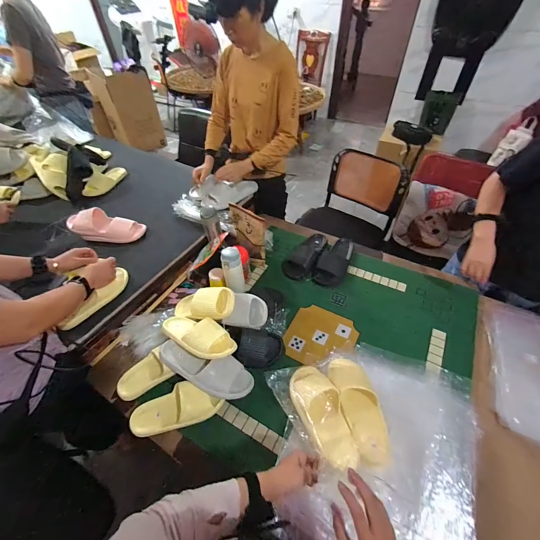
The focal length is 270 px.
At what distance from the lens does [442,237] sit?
50.74 inches

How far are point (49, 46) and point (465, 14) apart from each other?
2.277 meters

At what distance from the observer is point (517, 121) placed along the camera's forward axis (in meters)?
1.583

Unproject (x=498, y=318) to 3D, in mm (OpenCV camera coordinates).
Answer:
(711, 152, 839)

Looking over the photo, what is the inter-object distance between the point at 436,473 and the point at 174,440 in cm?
60.8

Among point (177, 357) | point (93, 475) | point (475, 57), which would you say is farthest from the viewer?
point (475, 57)

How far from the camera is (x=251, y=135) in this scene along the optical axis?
3.683 feet

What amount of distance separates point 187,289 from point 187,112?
3.803 feet

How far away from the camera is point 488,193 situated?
81.9 cm

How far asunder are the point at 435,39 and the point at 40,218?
2.409 meters

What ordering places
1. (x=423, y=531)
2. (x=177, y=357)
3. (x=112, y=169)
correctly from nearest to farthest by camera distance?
(x=423, y=531) < (x=177, y=357) < (x=112, y=169)

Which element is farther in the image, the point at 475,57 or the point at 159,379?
the point at 475,57

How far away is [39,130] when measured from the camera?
1411 mm

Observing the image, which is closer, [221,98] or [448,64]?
[221,98]

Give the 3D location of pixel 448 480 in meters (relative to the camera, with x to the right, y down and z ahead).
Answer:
(0.380, 0.448, 0.575)

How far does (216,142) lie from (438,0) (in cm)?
151.4

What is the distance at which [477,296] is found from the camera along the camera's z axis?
869 millimetres

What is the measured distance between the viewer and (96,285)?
795mm

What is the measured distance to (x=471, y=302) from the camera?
0.860 m

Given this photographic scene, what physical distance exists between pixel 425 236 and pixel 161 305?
1225 mm

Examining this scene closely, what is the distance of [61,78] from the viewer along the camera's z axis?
1577 mm

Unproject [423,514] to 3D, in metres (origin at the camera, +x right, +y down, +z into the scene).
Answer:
(0.310, 0.492, 0.544)

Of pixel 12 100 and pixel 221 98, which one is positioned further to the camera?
pixel 12 100
